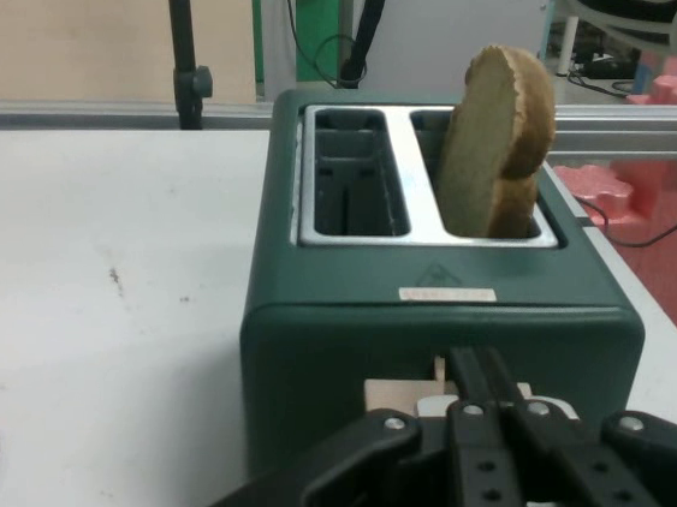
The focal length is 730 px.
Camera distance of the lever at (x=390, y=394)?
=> Estimated at 8.3 inches.
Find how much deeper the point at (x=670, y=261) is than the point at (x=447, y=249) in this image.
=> 36.2 inches behind.
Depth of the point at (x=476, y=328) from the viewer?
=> Approximately 8.6 inches.
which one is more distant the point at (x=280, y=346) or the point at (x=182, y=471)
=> The point at (x=182, y=471), I'd say.
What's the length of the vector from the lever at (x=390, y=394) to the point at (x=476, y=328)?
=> About 1.3 inches.
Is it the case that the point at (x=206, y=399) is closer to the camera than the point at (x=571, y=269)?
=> no
